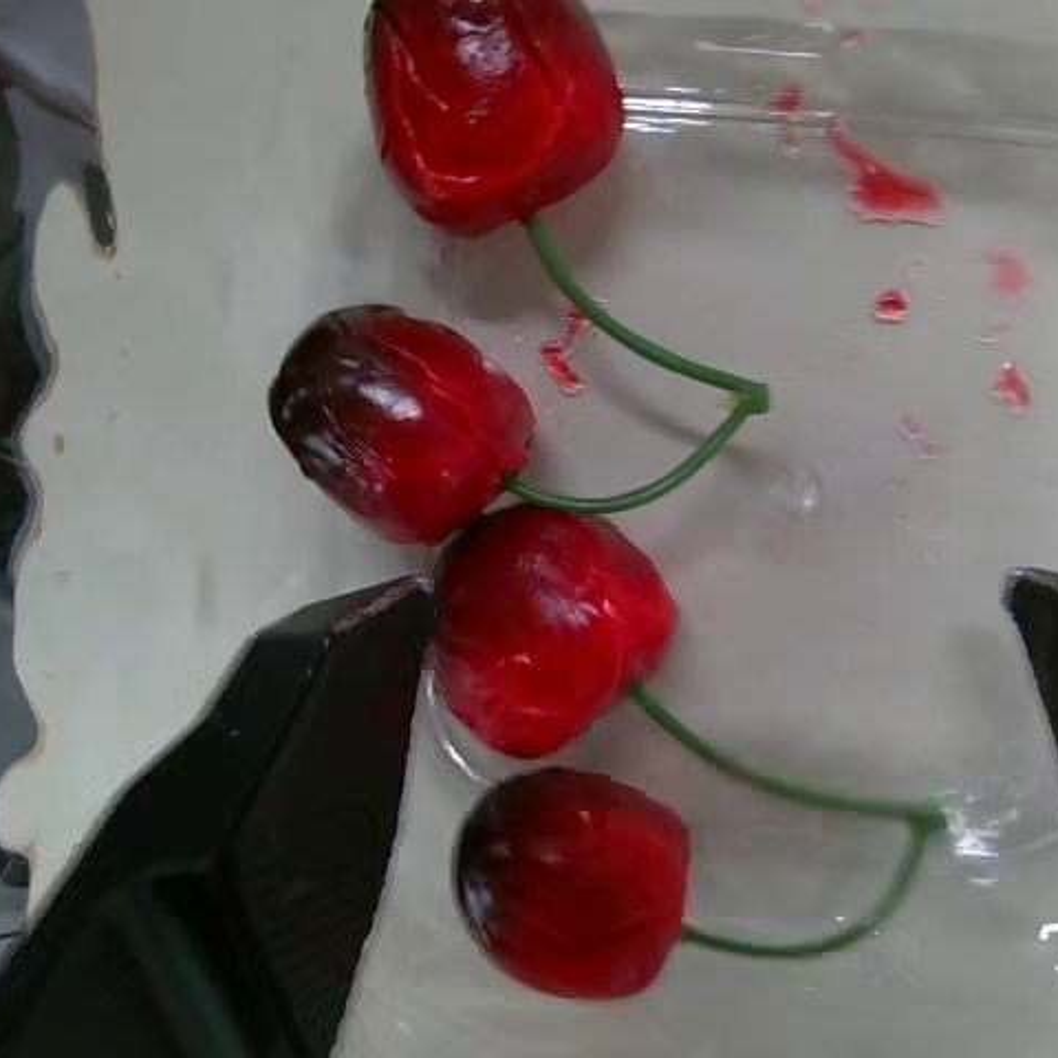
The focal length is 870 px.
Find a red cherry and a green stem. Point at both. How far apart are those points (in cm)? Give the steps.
Red cherry: at (569, 860), depth ≈ 9.7 cm
Green stem: at (580, 505), depth ≈ 11.0 cm
Difference across the image ≈ 4.0 cm
Depth difference = 11.0 - 9.7 = 1.3 cm
Distance = sqrt(difference across the image^2 + depth difference^2) = sqrt(4.0^2 + 1.3^2) = 4.2 cm
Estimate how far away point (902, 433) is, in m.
0.112
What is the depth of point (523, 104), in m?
0.091
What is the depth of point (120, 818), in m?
0.059
